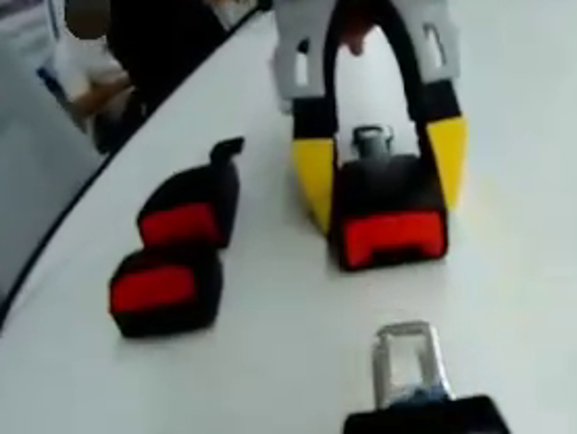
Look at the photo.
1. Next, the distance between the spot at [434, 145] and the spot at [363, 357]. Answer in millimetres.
109 millimeters
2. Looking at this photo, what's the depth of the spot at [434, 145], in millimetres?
204 millimeters
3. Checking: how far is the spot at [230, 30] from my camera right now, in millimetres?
1073 millimeters
